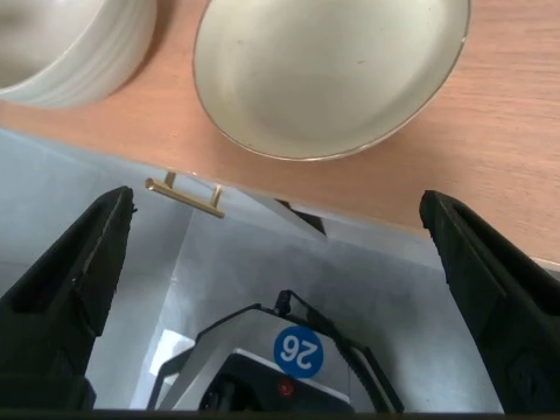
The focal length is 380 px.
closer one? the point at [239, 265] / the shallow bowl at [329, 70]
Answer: the shallow bowl at [329, 70]
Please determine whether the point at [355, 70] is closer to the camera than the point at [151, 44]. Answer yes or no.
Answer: yes
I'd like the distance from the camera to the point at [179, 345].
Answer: 1039 mm
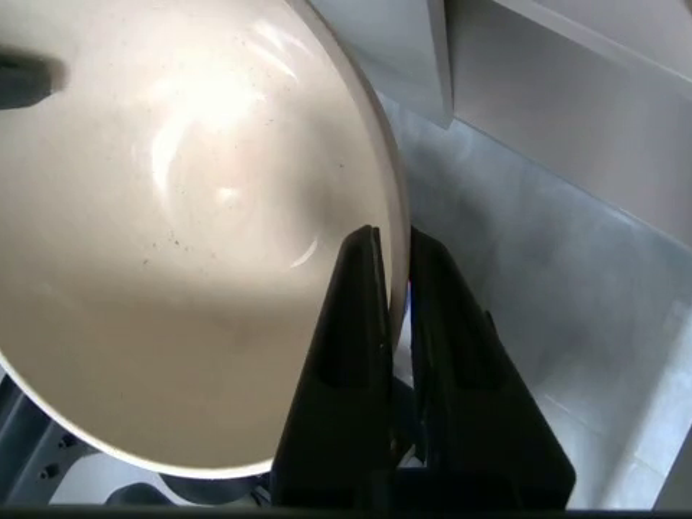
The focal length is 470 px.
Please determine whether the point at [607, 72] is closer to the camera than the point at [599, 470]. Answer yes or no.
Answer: yes
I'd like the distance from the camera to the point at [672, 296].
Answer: 590 mm
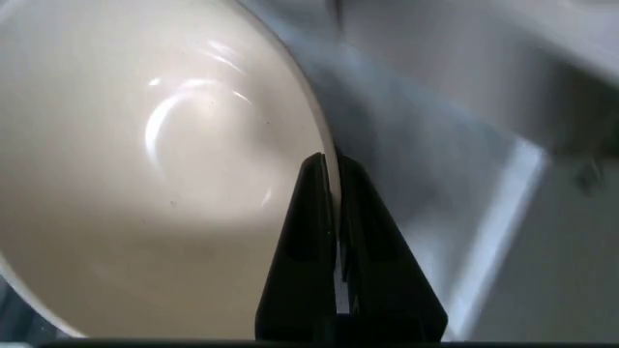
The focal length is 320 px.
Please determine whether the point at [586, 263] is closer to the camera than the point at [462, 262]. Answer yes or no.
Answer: yes
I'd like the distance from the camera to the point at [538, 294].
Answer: 393 mm
